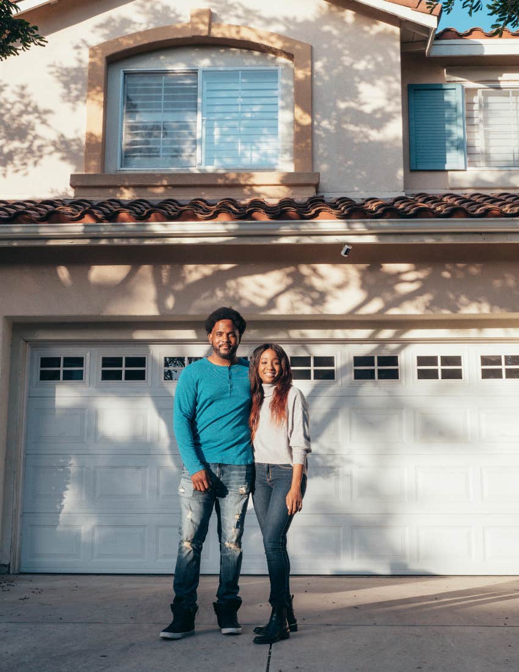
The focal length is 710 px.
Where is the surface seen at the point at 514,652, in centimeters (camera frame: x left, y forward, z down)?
(-149, 415, 185)

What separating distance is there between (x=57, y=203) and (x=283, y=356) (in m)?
3.72

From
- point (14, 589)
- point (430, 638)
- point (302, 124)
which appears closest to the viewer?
point (430, 638)

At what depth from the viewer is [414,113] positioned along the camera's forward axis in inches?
351

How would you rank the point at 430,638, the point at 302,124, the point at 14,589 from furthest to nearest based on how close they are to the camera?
the point at 302,124 > the point at 14,589 > the point at 430,638

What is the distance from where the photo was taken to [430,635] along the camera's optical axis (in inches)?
177

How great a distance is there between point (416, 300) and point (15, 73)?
18.4 feet

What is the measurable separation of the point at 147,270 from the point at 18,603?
3.09 m

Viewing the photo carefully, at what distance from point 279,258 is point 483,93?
431 cm

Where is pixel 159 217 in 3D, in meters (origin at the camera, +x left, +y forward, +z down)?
(0.89, 6.31, -1.06)

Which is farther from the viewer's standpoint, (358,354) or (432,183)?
(432,183)

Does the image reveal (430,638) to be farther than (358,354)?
No

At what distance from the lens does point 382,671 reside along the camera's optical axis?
3.81m

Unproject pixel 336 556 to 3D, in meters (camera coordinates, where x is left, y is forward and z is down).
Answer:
(-0.74, 6.81, 2.11)

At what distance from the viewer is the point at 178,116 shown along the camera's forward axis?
8742 mm

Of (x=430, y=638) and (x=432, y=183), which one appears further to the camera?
(x=432, y=183)

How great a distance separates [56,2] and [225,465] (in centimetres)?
688

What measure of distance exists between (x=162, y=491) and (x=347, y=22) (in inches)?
235

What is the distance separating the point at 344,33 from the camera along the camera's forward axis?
28.3 feet

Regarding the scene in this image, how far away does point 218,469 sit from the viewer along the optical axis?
437 centimetres

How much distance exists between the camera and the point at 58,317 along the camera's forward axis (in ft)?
22.3

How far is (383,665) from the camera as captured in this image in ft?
12.8

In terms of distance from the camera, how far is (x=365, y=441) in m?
6.96
